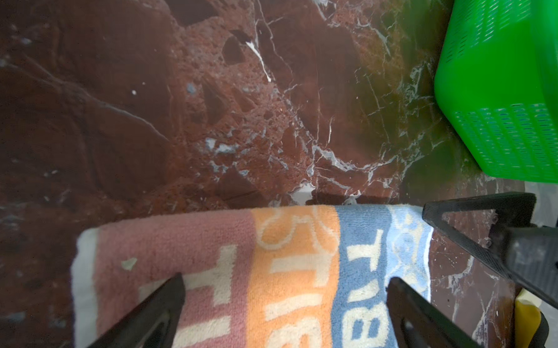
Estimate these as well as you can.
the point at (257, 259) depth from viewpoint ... 12 centimeters
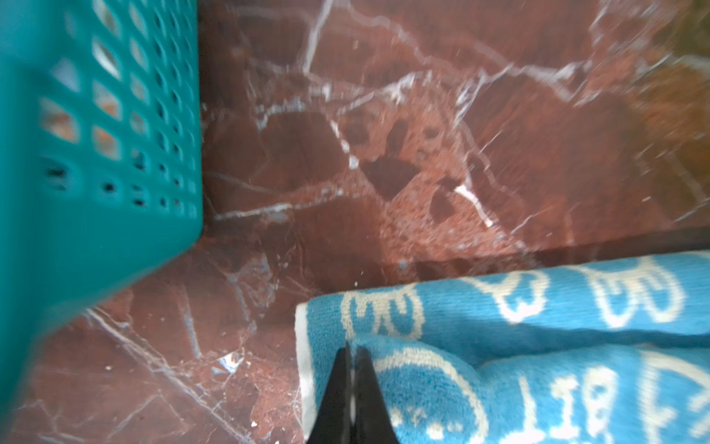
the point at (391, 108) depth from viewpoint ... 14 centimeters
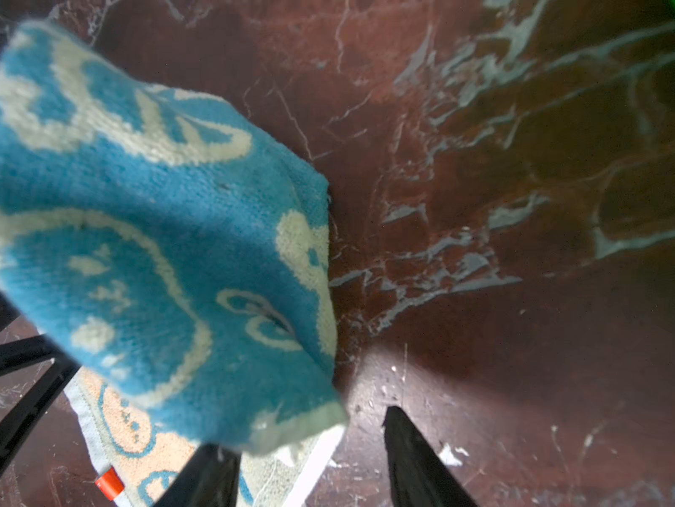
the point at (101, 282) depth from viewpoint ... 6 centimeters
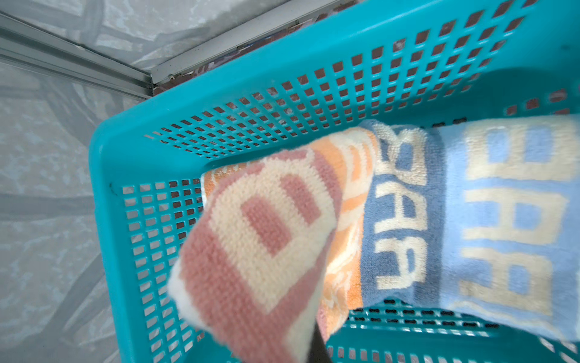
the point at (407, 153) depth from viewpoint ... 12 centimeters
